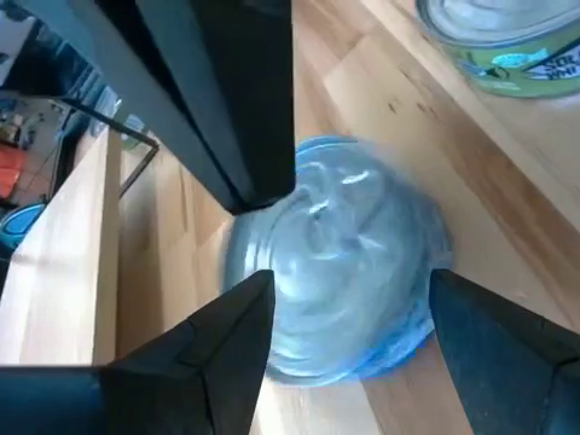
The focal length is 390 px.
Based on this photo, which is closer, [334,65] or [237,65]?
[237,65]

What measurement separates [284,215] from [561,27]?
0.109 metres

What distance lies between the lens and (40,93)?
152 millimetres

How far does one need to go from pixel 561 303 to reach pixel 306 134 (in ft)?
0.484

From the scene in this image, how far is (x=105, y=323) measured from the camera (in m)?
0.222

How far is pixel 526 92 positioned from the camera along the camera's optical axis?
0.125 metres

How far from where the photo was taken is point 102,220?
10.60 inches

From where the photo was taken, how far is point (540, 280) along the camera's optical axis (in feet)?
0.362

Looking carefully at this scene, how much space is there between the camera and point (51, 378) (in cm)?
3.6

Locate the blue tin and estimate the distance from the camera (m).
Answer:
[337,272], 0.136 m

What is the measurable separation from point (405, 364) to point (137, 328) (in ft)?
0.667

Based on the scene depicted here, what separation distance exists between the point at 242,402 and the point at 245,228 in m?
0.108

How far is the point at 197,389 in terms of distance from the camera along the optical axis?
0.056 metres

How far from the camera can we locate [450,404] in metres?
0.117

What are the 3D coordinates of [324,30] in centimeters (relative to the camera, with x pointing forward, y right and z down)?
(23.9, 2.1, -11.4)

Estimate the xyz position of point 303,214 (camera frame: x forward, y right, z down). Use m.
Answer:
(0.152, 0.006, -0.001)

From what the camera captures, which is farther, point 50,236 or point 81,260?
point 50,236

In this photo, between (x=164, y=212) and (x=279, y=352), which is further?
(x=164, y=212)
